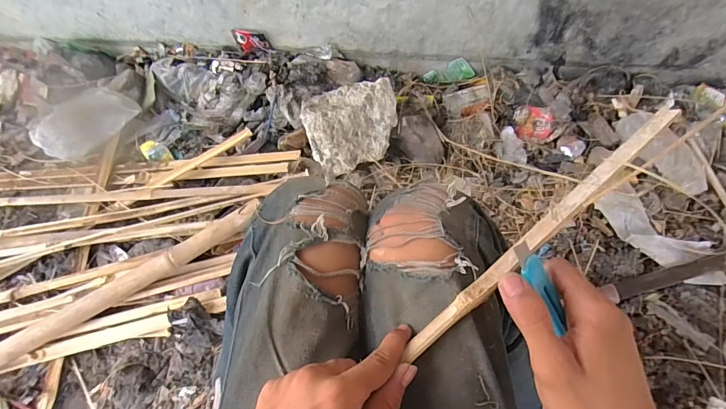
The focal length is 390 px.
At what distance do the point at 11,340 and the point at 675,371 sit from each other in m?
1.17

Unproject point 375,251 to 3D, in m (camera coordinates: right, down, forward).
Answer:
(0.011, 0.042, 0.350)

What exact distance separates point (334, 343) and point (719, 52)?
1120 millimetres

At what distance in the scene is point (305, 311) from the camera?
0.33m

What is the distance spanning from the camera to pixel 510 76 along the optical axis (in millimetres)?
979

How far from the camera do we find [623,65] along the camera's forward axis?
37.35 inches

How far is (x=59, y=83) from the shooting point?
3.369 feet

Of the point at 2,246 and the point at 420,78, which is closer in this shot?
the point at 2,246

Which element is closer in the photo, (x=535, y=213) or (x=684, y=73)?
(x=535, y=213)

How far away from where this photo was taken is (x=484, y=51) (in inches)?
38.25

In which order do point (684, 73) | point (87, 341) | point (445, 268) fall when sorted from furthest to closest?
point (684, 73) > point (87, 341) > point (445, 268)

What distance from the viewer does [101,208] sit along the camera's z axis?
0.86 metres

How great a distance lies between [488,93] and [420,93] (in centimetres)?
17.0

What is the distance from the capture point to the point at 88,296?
732 millimetres

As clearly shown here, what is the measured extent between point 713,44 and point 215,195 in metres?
1.17

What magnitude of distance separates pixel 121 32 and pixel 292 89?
0.51 metres

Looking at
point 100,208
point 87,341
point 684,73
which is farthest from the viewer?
point 684,73

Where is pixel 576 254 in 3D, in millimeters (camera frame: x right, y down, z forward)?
(434, 102, 792)

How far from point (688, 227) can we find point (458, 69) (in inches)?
24.82

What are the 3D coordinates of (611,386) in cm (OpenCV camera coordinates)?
(15.3, 11.2, 23.9)

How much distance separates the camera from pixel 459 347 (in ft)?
1.01

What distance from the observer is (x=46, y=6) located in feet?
3.24
